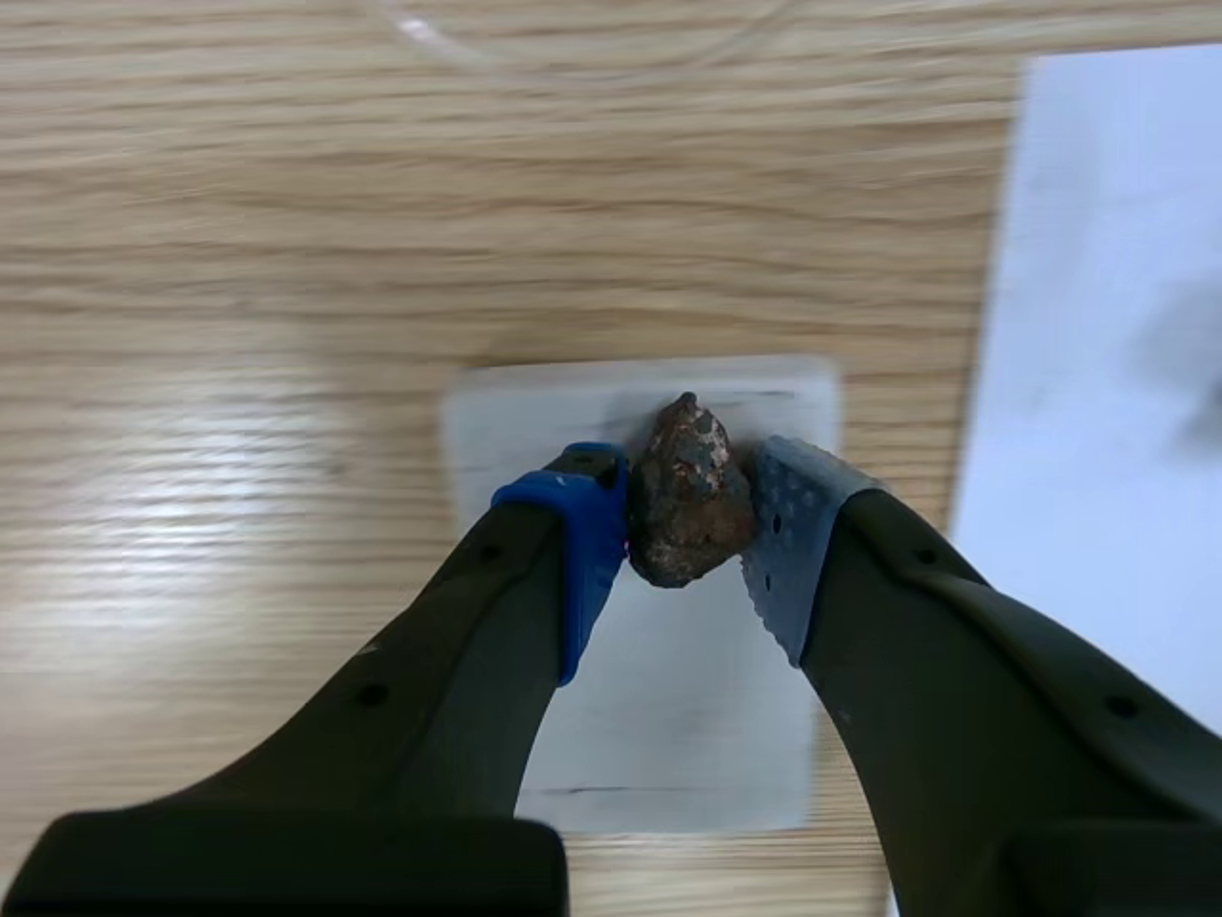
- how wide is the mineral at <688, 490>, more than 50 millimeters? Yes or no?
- No.
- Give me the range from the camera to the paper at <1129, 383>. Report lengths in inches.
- 4.7 inches.
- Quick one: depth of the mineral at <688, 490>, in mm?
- 119 millimeters.
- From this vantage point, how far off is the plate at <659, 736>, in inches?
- 5.4 inches.
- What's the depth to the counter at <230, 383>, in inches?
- 4.9 inches.
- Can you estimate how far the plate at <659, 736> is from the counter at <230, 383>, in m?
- 0.097 meters.
